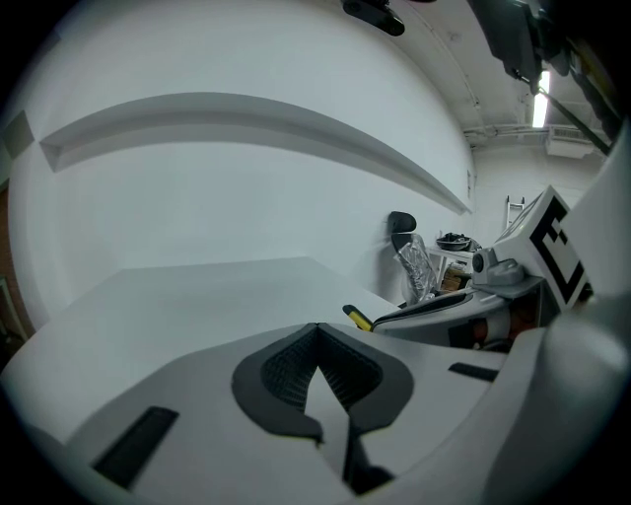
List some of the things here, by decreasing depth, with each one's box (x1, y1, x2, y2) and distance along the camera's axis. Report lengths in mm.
black office chair: [388, 211, 437, 306]; 1006 mm
yellow and black tool: [342, 305, 373, 331]; 132 mm

